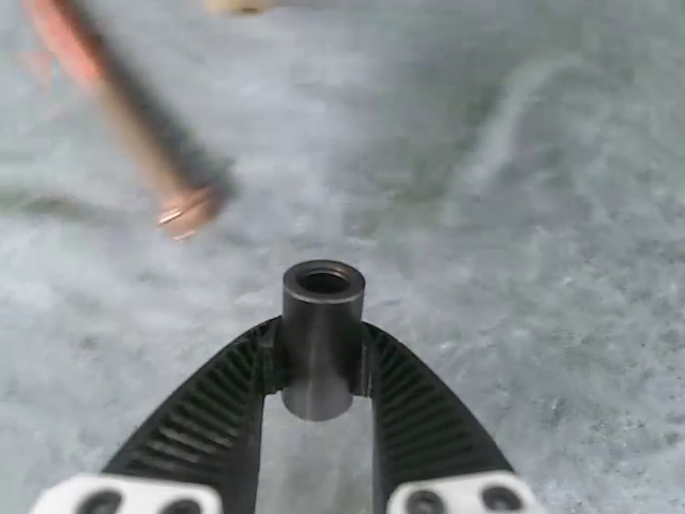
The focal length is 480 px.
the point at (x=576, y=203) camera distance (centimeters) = 14.7
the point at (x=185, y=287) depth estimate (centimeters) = 16.3
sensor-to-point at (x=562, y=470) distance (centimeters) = 18.9
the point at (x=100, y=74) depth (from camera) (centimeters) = 13.6
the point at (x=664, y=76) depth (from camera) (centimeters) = 13.2
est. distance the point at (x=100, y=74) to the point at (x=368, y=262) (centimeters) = 9.6
